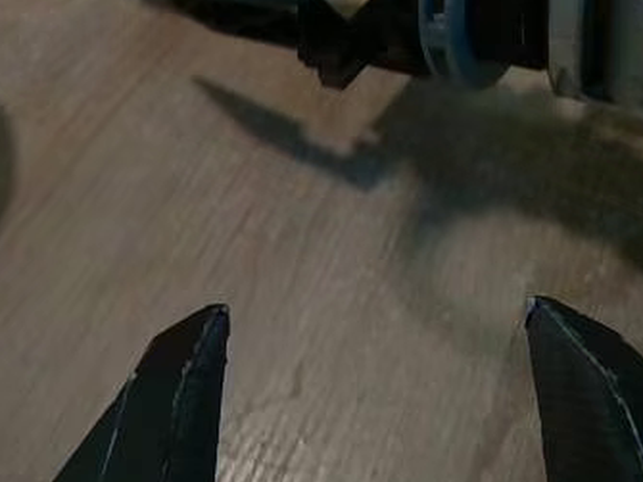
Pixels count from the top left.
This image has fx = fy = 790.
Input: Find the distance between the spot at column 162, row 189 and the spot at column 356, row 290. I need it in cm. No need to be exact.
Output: 8 cm
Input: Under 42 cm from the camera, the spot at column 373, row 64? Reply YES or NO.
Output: YES
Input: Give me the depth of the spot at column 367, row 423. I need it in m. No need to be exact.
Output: 0.21 m
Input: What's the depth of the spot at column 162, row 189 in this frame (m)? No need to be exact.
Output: 0.27 m
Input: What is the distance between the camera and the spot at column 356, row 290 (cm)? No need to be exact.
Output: 24 cm
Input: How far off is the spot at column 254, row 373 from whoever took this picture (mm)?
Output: 226 mm
